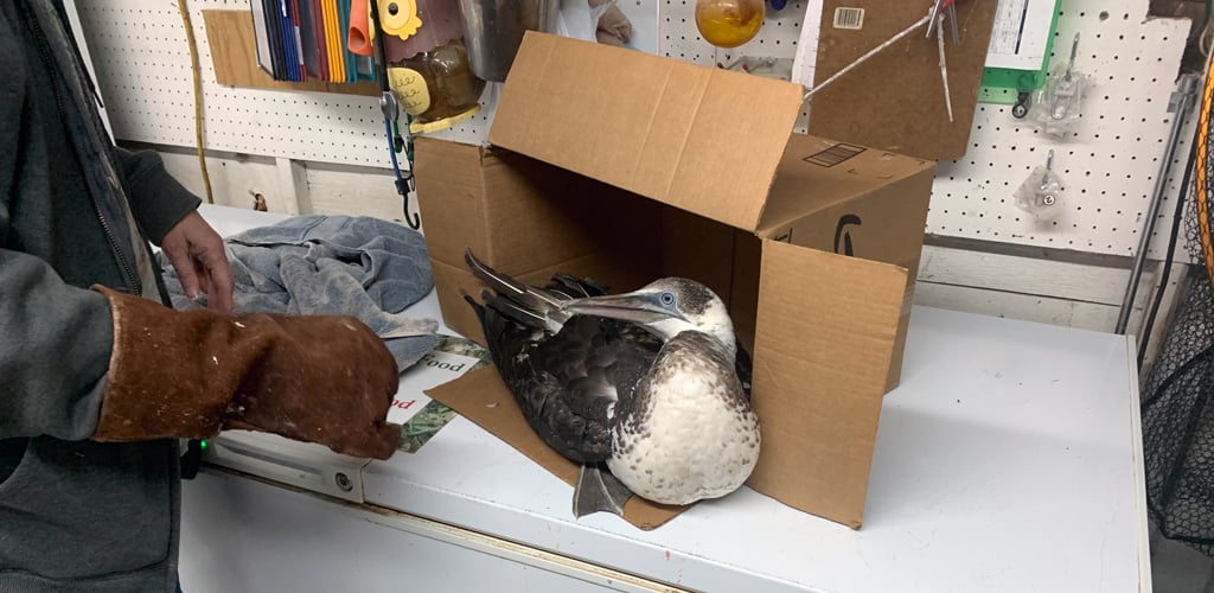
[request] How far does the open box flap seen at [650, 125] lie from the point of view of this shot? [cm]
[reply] 112 centimeters.
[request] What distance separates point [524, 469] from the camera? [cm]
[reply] 115 centimeters.
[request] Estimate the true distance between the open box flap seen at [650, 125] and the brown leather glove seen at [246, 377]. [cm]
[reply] 53 centimeters.
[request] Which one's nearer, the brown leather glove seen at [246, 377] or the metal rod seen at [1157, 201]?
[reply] The brown leather glove.
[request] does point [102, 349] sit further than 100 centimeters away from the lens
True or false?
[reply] False.
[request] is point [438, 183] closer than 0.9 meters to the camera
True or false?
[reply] False.
